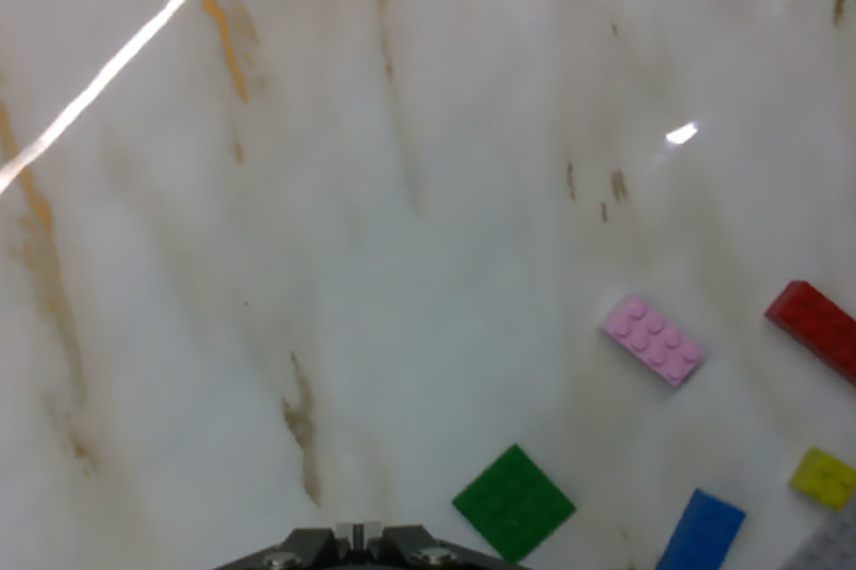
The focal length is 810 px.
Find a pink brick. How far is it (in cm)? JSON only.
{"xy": [641, 330], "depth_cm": 28.6}
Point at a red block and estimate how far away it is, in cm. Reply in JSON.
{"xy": [804, 312], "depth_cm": 28.4}
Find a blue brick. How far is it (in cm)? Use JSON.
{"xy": [693, 558], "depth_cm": 28.9}
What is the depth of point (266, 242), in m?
0.296
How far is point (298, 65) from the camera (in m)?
0.293
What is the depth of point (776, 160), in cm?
29.1
